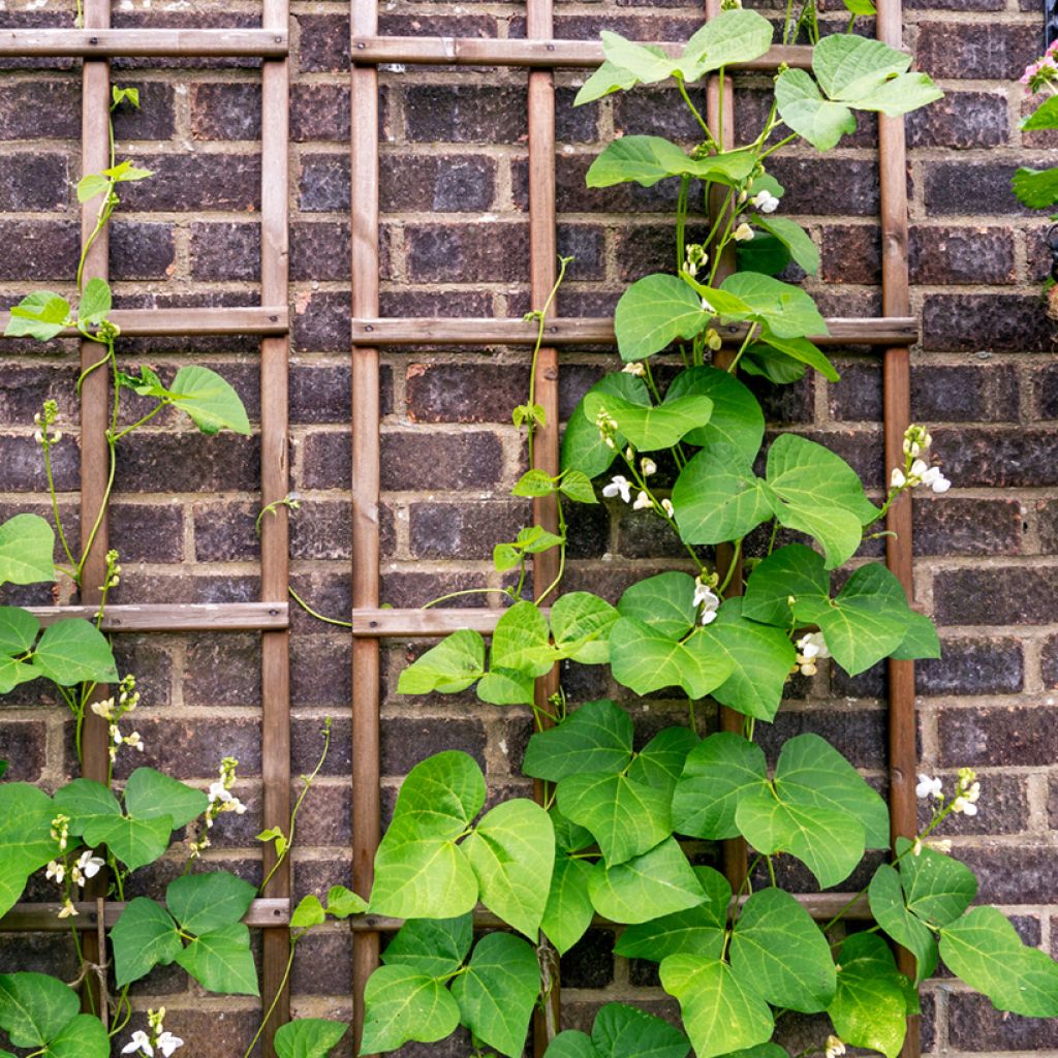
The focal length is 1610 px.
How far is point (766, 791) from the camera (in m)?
1.660
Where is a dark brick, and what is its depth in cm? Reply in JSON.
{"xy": [468, 252], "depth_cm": 177.9}
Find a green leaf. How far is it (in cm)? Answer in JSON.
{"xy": [514, 863], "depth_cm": 159.5}
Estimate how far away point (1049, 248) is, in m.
1.813
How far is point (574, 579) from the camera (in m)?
1.767
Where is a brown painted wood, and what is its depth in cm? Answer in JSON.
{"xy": [598, 333], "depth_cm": 175.2}
